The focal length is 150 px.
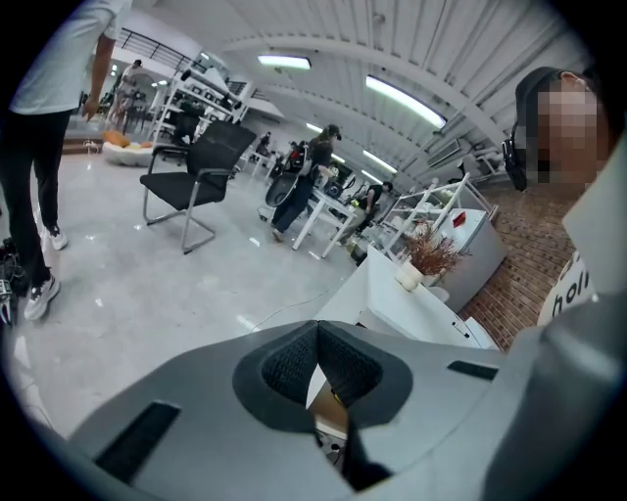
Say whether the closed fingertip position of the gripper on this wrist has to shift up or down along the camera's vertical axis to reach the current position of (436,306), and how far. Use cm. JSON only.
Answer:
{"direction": "down", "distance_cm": 22.5}

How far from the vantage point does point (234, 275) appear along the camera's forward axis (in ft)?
3.43

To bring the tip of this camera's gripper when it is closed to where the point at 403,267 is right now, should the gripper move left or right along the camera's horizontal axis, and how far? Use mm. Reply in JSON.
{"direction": "right", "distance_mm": 319}

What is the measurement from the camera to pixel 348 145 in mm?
4575

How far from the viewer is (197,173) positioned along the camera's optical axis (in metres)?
0.94

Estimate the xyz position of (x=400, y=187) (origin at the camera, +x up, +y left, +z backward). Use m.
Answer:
(2.245, -3.133, -4.888)

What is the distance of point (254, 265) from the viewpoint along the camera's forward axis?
1259 mm

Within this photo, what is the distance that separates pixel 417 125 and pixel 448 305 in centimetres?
309.3

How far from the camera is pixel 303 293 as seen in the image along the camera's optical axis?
131.9cm

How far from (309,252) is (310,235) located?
2.271 ft

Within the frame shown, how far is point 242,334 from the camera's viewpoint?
2.370 ft

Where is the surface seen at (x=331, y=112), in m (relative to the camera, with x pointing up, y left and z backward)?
(3.722, -0.427, -3.221)

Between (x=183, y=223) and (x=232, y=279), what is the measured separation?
79.5 cm

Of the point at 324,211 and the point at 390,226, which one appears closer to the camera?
the point at 324,211

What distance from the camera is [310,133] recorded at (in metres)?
4.54

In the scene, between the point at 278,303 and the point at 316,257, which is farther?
the point at 316,257

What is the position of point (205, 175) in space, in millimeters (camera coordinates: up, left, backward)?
(413, 635, -688)

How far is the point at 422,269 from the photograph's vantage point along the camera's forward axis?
0.46 m

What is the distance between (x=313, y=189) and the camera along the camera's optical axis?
1826mm

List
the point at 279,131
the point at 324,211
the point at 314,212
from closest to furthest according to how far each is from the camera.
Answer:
the point at 314,212, the point at 324,211, the point at 279,131

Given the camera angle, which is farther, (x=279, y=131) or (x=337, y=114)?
(x=279, y=131)

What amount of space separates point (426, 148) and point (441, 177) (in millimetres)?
778

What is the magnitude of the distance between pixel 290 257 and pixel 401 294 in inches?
55.83

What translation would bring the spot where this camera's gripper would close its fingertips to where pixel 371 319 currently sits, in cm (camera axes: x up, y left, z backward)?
(-12.6, -13.0, -22.5)

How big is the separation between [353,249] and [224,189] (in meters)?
2.62

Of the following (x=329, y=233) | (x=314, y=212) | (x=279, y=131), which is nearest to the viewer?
(x=314, y=212)

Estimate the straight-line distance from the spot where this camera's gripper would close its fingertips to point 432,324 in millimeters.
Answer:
458
